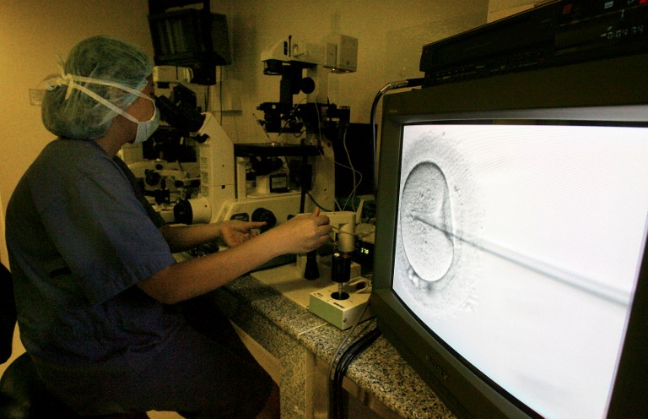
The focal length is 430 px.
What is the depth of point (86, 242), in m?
0.843
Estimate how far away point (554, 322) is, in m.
0.523
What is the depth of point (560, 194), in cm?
51.0
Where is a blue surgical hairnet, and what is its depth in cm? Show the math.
Position in the image: (99, 68)
Edges: (51, 132), (134, 46)
Size in pixels = √((134 − 51)² + (132 − 46)²) = 120 px
Real size ≈ 28.1 cm
Distance = focal length × real size / size in pixels = 430 × 28.1 / 120 = 100.7 cm
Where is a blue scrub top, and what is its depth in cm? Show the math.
Position in the image: (85, 258)
Edges: (63, 139), (102, 359)
Size in pixels = √((102 − 63)² + (359 − 139)²) = 223 px
Real size ≈ 47.6 cm
Distance = focal length × real size / size in pixels = 430 × 47.6 / 223 = 91.8 cm
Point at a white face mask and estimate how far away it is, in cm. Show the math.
Position in the image: (145, 124)
Edges: (140, 142), (149, 97)
Size in pixels = √((149 − 140)² + (142 − 97)²) = 46 px
Real size ≈ 12.2 cm
Distance = focal length × real size / size in pixels = 430 × 12.2 / 46 = 114.0 cm
